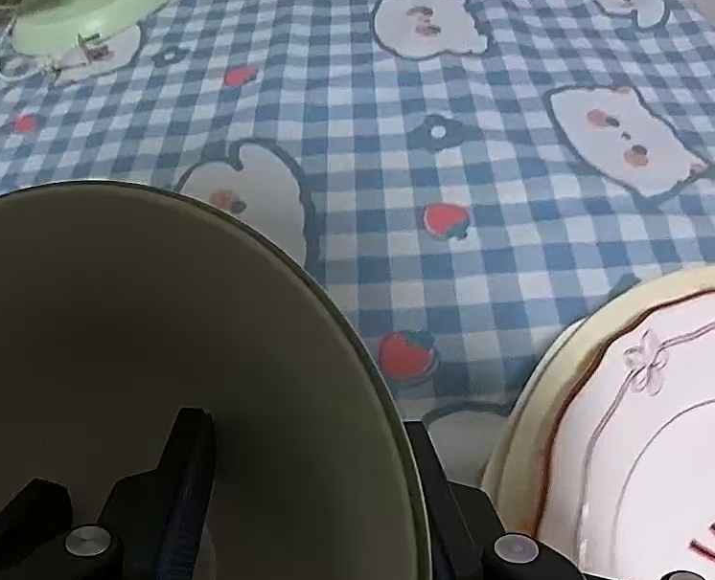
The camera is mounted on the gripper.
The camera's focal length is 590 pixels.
**From where this photo was taken, how far away is the spot at pixel (408,36)?
(1) 65.3 inches (2) 7.3 inches (3) 31.4 inches (4) 15.1 inches**
(4)

**Depth of the spot at pixel (250,93) from the viewer?
(1) 14.1 inches (2) 25.1 inches**
(1)

**Camera distance of the spot at pixel (426,63)?
(1) 3.9 inches (2) 14.3 inches (3) 7.5 inches**
(2)

